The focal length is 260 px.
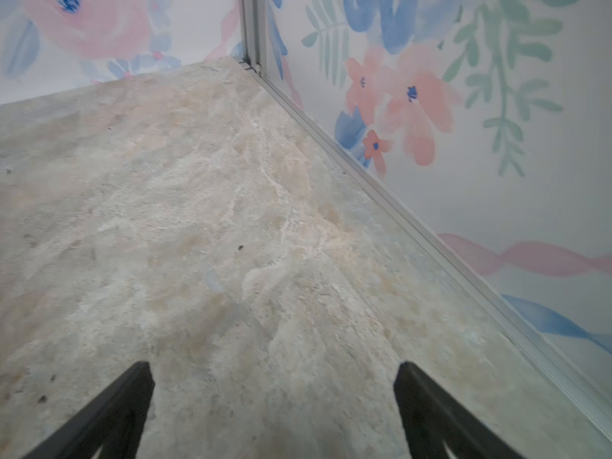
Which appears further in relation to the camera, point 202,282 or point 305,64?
point 305,64

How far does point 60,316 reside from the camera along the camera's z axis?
168 millimetres

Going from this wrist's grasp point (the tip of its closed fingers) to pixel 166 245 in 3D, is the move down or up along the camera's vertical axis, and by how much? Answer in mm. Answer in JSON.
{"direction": "up", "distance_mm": 38}

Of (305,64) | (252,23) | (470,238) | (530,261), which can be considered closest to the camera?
(530,261)

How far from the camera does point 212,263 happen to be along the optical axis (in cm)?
20.8

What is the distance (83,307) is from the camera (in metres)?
0.174

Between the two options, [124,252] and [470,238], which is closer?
[124,252]

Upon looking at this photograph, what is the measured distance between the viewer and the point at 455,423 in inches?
2.94

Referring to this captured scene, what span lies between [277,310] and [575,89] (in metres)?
0.223

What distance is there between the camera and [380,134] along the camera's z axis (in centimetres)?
29.7

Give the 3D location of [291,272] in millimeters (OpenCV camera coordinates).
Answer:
(-14, 33, 213)

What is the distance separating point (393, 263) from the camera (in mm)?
235

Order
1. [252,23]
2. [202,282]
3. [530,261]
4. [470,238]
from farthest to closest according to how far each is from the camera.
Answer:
[252,23]
[470,238]
[530,261]
[202,282]

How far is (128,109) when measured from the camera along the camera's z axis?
1.086ft

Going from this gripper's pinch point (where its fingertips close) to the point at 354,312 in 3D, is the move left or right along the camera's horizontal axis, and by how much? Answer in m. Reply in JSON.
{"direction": "right", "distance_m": 0.045}

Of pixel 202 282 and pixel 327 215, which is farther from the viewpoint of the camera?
pixel 327 215

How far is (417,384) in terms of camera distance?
0.092 metres

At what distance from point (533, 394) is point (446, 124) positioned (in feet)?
0.641

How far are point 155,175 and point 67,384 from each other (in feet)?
0.607

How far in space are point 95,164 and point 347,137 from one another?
0.970 ft

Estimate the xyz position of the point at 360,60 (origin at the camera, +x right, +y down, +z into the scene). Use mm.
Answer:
(57, -173, 292)

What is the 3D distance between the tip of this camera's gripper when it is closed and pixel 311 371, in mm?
88

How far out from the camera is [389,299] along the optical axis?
213mm

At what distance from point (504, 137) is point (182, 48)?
0.453 m

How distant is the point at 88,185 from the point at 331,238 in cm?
25.1

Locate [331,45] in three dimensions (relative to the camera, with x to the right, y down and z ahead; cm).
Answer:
(2.8, -20.8, 31.8)

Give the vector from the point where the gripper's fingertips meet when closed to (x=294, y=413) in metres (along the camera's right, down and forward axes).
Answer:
(0.002, 0.055, 0.064)
